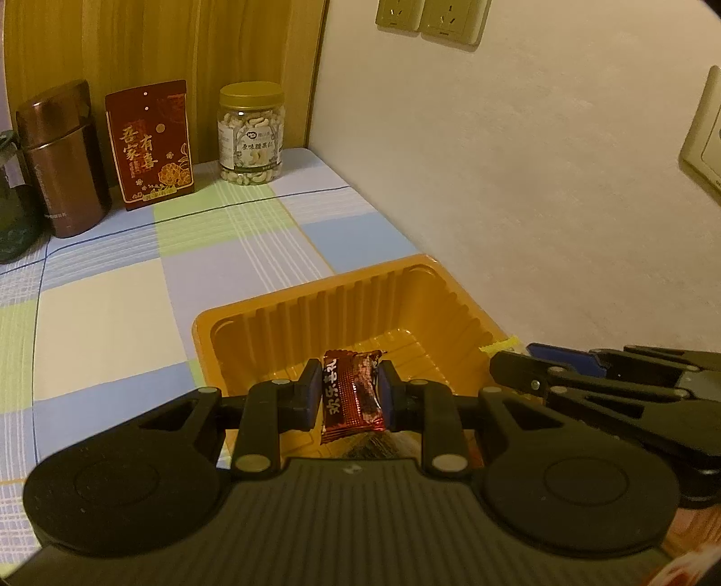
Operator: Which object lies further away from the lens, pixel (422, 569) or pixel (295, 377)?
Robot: pixel (295, 377)
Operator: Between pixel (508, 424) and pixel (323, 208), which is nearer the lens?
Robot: pixel (508, 424)
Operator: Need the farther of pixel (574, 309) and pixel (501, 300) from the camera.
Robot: pixel (501, 300)
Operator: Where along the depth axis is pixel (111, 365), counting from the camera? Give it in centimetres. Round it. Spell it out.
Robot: twenty-four centimetres
